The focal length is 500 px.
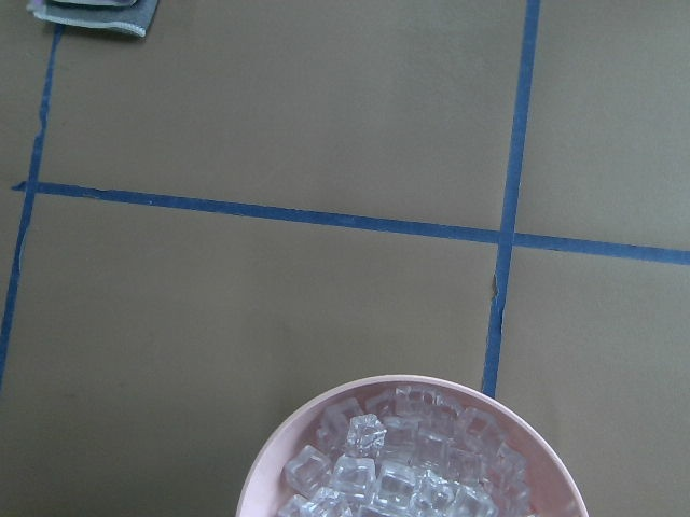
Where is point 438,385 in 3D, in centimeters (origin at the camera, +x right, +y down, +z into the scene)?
(5.2, 7.3, 28.3)

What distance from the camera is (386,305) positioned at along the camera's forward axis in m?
0.39

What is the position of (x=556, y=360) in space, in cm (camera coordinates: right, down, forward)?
(15.5, 7.6, 36.6)

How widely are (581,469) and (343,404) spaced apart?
18.0cm

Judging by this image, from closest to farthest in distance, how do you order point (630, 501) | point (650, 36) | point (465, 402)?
1. point (465, 402)
2. point (630, 501)
3. point (650, 36)

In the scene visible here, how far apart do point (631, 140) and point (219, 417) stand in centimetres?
38.1

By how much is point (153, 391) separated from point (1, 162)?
9.81 inches

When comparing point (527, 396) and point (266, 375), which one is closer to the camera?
point (527, 396)

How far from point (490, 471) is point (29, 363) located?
381 millimetres

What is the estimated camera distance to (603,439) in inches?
14.06

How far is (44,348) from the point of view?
1.390 feet

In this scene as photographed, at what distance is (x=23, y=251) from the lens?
0.43 m

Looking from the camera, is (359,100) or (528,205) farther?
(359,100)

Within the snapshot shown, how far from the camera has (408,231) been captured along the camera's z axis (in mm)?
389

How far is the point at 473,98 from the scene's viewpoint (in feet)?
1.28

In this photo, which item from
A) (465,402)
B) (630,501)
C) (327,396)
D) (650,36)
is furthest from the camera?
(650,36)

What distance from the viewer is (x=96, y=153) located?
0.43m

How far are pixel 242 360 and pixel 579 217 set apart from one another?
0.28m

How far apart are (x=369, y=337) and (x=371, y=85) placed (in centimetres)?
20.1

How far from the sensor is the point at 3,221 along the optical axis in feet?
1.44

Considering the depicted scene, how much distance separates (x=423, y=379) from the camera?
284 millimetres

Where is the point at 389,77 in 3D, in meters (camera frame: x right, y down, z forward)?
(0.035, -0.145, 0.400)

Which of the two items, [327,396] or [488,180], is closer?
[327,396]
